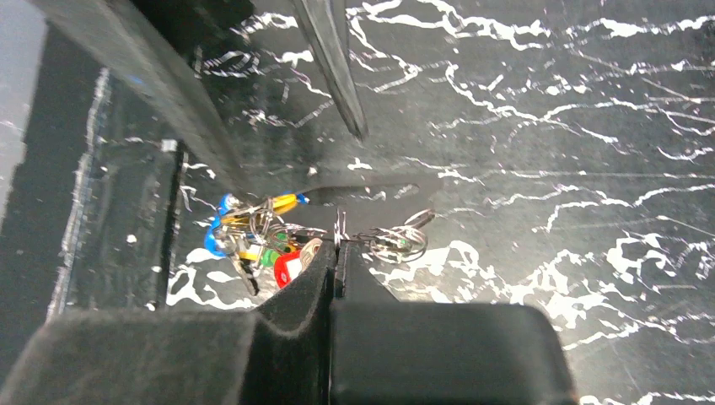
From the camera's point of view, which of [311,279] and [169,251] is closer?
[311,279]

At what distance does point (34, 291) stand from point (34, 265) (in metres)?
0.019

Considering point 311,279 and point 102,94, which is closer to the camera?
point 311,279

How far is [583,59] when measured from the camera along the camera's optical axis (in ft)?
0.952

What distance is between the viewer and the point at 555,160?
0.271 m

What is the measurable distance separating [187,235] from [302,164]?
0.097 meters

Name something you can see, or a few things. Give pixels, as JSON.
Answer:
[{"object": "keyring", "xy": [340, 226]}]

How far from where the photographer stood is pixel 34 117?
11.14 inches

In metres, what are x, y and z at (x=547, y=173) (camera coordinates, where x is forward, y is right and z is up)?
(0.269, 0.140, 0.024)

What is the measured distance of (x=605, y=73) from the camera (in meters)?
0.287

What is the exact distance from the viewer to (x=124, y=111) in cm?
28.6

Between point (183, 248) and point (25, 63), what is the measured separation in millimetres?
209

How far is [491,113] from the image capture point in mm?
280

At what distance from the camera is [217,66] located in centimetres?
29.2

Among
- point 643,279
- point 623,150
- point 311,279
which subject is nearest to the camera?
point 311,279

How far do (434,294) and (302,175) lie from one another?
0.416ft

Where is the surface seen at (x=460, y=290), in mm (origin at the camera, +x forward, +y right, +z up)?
(251, 70, -58)

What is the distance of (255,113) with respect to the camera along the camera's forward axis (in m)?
0.282
